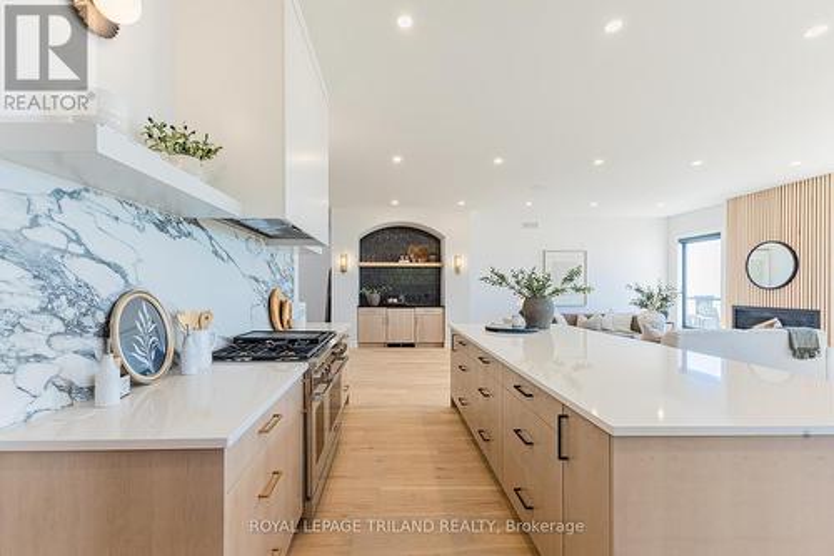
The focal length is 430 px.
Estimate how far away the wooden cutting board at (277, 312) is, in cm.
327.0
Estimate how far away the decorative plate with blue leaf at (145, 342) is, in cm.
166.7
